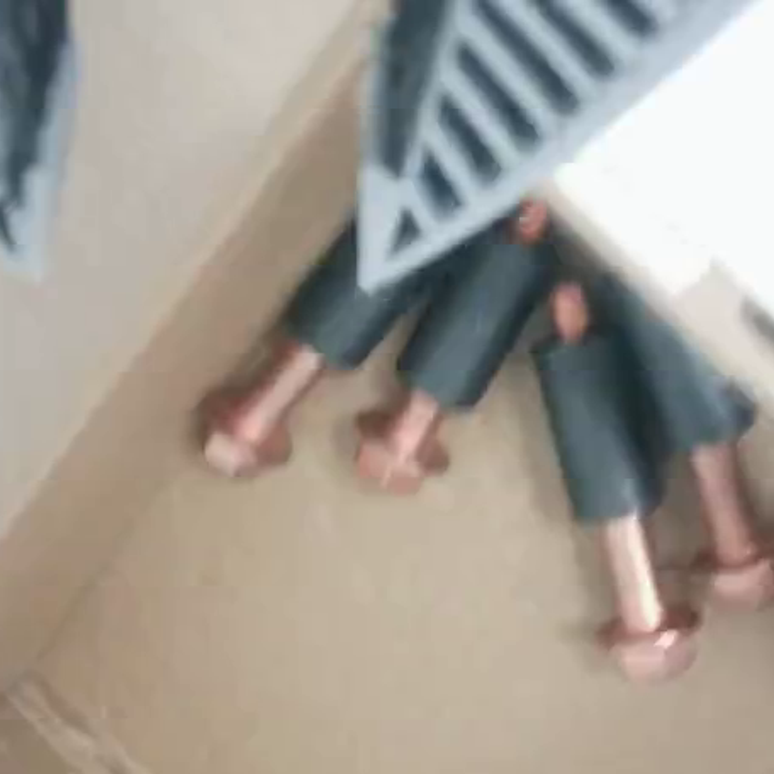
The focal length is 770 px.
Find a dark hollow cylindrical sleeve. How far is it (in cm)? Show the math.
Position in the image: (610, 471)
Opposite edges: (578, 344), (622, 516)
Size in pixels = √((622 − 578)² + (516 − 344)²) = 178 px
Physical size ≈ 4.2 cm
Depth = focal length × physical size ÷ size in pixels = 770 × 4.2 ÷ 178 = 18.2 cm
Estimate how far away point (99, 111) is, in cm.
22.8
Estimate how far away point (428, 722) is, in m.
0.212
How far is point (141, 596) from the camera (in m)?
0.228
